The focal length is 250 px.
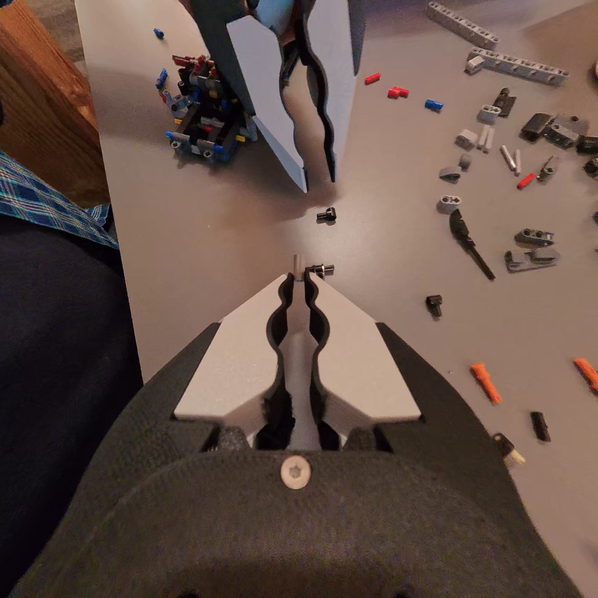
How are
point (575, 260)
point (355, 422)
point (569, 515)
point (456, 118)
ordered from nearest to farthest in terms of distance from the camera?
point (355, 422)
point (569, 515)
point (575, 260)
point (456, 118)

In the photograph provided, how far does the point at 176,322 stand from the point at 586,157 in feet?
1.17

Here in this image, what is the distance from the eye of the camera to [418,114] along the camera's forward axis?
0.763 feet

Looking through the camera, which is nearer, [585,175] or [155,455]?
[155,455]

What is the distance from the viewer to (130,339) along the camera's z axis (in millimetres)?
189

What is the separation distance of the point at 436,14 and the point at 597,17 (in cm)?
15.7

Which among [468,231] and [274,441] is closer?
[274,441]

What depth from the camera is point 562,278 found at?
0.590 feet

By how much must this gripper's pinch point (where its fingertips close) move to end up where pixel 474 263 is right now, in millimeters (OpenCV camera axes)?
(131, -11, 35)

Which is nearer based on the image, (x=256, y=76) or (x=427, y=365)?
(x=427, y=365)

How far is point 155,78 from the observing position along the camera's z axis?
0.887ft

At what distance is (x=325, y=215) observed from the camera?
0.663 feet

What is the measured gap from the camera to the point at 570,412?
0.16 m

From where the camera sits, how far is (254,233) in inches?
8.21

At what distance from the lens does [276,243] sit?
205mm

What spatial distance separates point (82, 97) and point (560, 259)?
0.80m

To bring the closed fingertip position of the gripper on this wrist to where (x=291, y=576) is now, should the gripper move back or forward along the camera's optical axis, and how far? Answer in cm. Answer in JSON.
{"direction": "back", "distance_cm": 11.5}

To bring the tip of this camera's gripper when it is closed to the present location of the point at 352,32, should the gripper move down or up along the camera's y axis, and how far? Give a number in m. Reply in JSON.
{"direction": "up", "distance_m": 0.140}

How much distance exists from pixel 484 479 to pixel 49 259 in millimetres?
246

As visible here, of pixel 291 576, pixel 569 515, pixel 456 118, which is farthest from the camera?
pixel 456 118

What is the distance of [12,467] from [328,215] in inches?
8.87

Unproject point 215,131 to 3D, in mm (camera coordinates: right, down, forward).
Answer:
(-77, -154, 231)

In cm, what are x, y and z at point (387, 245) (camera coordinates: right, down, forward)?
(7.0, -4.2, 19.7)

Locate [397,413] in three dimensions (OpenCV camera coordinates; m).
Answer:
(0.025, 0.029, 0.064)

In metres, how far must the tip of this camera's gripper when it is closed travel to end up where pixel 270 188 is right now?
0.11

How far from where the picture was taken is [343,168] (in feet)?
0.72

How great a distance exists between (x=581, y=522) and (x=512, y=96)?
0.33 meters
